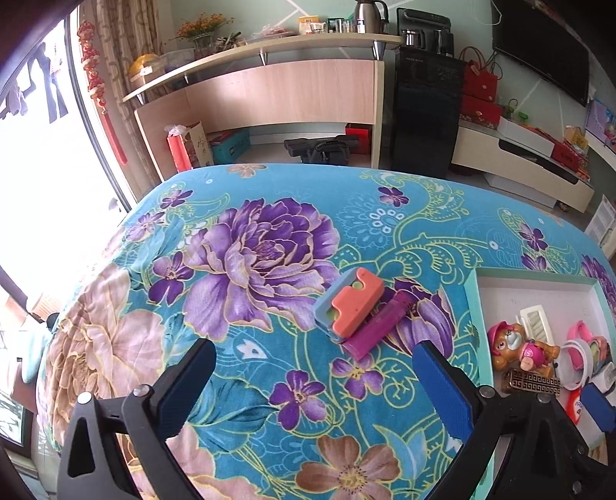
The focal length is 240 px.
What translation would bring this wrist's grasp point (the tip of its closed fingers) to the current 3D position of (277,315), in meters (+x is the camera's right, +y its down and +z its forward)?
(-0.032, 0.007, 0.086)

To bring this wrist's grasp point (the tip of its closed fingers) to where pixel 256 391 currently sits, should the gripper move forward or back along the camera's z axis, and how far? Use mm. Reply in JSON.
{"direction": "forward", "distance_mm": 41}

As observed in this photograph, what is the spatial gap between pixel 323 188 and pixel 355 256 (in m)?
0.139

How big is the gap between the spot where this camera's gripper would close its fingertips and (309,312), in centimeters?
8.6

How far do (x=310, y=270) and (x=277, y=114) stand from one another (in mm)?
1346

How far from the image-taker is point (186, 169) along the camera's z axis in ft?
3.739

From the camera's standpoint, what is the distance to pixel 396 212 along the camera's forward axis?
0.289m

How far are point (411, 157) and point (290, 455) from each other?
1303mm

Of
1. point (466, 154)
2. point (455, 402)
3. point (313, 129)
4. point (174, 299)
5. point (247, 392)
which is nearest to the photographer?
point (455, 402)

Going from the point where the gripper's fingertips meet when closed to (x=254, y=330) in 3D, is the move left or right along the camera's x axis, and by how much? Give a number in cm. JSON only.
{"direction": "left", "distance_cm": 5.3}

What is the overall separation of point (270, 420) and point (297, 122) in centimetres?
146.4

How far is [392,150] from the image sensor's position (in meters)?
1.088

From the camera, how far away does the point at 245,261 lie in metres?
0.258

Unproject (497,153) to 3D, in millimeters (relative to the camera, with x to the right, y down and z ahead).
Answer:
(1010, -644, 873)

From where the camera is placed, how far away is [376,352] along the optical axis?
7.46 inches

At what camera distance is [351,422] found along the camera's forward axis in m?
0.152

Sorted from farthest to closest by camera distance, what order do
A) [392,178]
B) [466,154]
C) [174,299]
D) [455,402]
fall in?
[466,154]
[392,178]
[174,299]
[455,402]

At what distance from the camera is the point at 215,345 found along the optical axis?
198 mm

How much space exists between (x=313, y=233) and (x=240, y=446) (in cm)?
23.5

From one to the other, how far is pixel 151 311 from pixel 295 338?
17.5 cm

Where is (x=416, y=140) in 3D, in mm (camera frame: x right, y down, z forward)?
(528, -666, 987)

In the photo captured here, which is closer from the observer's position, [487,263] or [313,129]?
[487,263]

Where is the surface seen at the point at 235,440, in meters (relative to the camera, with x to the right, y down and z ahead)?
(-0.060, 0.131, 0.142)

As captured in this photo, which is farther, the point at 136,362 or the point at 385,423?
the point at 136,362

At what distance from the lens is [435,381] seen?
8.5 cm

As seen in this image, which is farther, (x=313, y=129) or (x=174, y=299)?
(x=313, y=129)

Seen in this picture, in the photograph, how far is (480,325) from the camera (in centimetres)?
16.7
